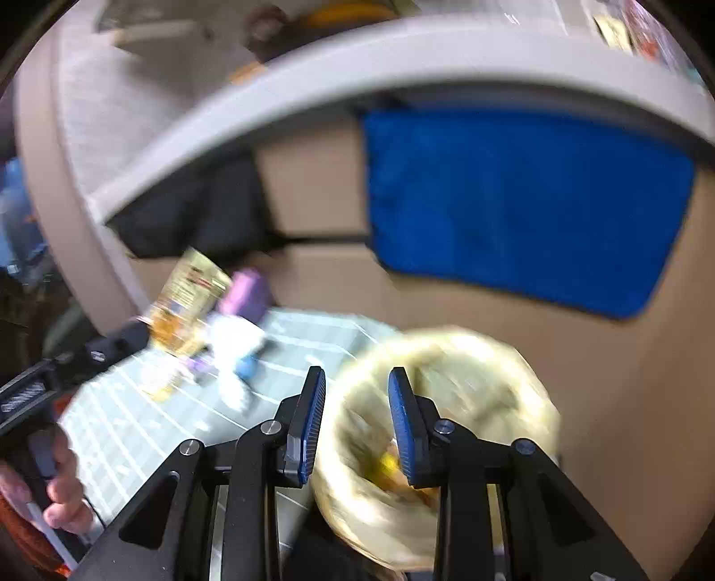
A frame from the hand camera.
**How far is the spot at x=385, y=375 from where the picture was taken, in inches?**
12.0in.

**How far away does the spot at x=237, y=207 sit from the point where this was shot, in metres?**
0.340m.

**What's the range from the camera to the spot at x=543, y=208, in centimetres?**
20.8cm.

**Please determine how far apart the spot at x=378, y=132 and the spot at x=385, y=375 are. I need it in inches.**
10.2in.

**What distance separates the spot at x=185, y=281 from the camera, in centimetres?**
38.9cm.

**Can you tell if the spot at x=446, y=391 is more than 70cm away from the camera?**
No.

